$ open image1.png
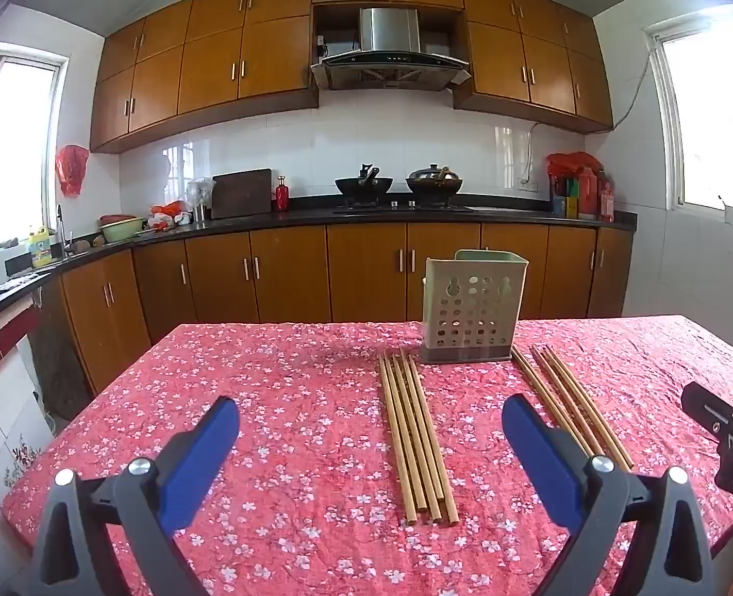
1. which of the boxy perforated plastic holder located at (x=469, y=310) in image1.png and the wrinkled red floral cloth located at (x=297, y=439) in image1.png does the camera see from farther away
The boxy perforated plastic holder.
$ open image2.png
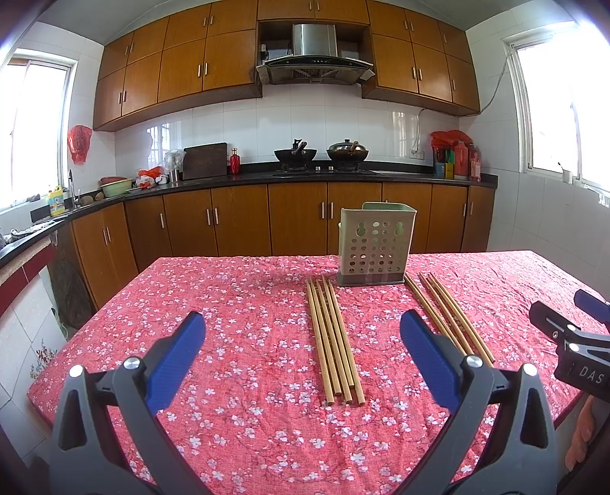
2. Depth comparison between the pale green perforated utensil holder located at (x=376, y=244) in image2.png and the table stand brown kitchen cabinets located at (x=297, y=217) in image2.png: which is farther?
The table stand brown kitchen cabinets.
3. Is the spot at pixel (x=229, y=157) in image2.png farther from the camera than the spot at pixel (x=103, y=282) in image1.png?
Yes.
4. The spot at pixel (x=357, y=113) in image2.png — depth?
1.85 metres.
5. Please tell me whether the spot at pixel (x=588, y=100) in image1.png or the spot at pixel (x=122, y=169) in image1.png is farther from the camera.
The spot at pixel (x=122, y=169) in image1.png.
